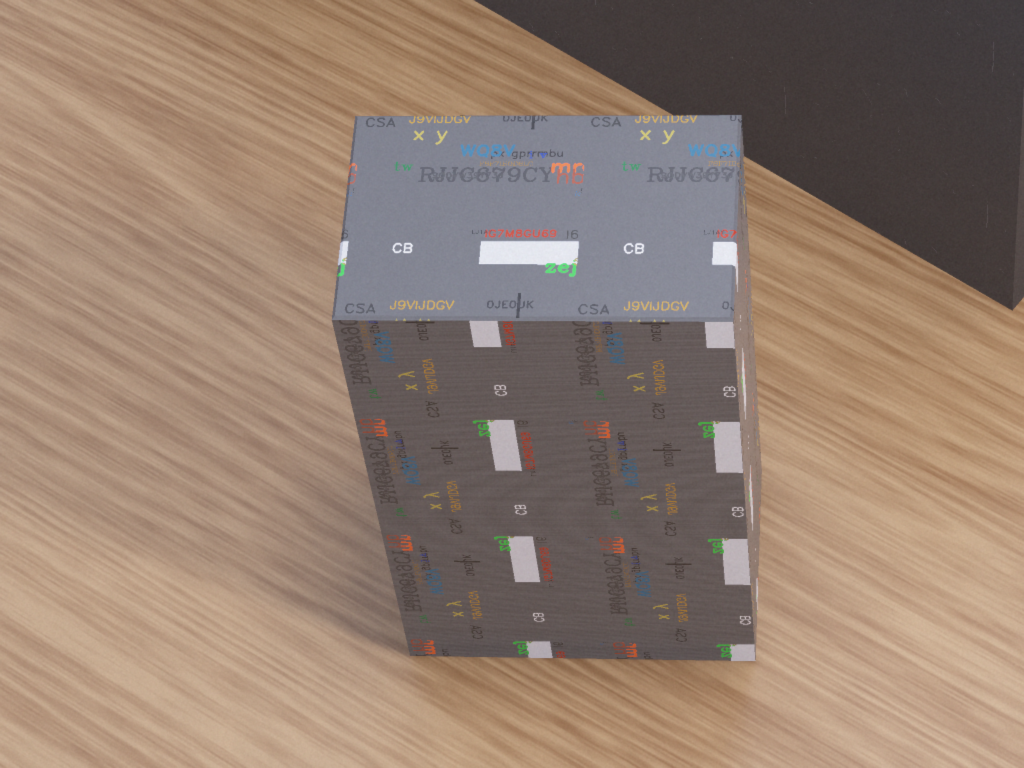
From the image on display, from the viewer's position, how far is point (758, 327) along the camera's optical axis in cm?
102.4

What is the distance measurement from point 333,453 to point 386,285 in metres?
0.181

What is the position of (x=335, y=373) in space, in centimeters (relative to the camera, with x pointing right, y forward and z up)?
(-5.2, 102.8, 0.3)

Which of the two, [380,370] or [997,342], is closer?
[380,370]

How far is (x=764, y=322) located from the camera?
1.024 meters

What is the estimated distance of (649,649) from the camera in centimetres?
96.0

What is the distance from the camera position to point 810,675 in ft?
3.145

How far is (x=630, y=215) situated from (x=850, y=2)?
146 mm

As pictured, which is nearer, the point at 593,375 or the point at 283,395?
the point at 593,375

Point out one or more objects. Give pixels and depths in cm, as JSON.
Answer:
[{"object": "box", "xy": [557, 381], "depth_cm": 85.1}]

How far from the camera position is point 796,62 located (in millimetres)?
1000

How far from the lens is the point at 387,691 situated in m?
0.968

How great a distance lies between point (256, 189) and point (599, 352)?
25.5cm

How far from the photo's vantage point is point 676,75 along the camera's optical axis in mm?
1051

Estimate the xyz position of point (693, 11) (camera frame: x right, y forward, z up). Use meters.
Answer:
(0.053, 1.018, 0.108)

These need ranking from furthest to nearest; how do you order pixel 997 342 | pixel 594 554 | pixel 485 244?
pixel 997 342, pixel 594 554, pixel 485 244

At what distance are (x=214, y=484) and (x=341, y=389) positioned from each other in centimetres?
4.7

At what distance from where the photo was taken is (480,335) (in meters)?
0.837
